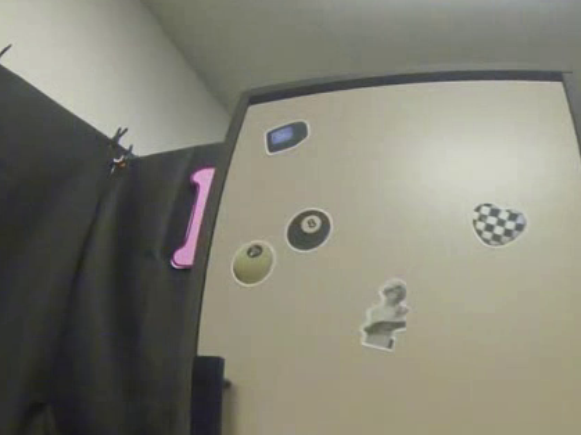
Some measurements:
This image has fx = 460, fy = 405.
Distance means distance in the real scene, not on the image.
How far is point (440,32) from point (175,234)?
Around 186.2 centimeters, point to point.
How far is point (81,329) from point (94,409)?
Around 25.4 centimeters, point to point.
How far is point (411,125) from point (192,406)?
Around 36.0 centimeters, point to point.
